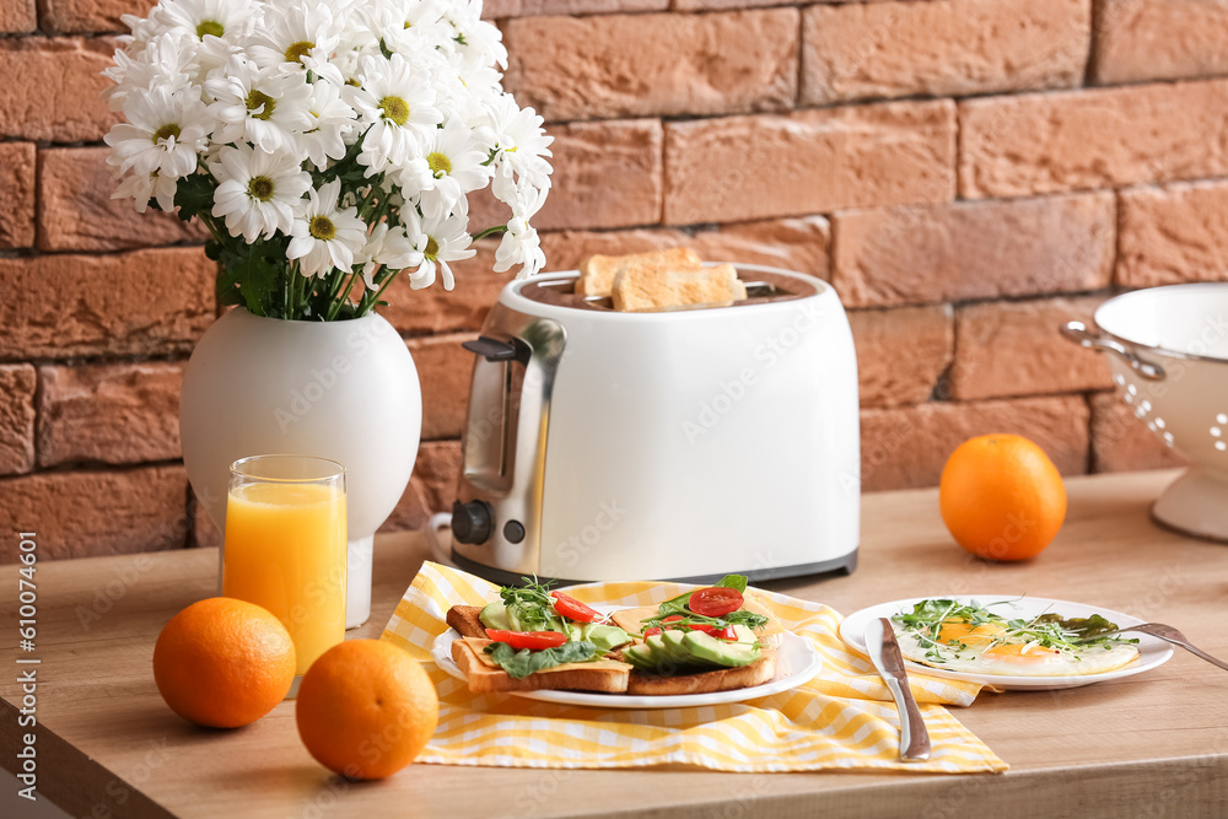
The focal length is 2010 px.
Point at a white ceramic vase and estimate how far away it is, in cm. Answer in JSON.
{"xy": [305, 416], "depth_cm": 127.9}
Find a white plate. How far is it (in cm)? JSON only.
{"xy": [785, 680], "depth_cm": 118.2}
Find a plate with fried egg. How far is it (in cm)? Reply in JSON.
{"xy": [1012, 641], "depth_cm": 127.2}
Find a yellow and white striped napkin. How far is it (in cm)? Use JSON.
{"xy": [683, 734], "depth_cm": 115.2}
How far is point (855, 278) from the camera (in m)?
1.689
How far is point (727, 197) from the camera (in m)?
1.635
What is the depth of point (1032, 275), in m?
1.745
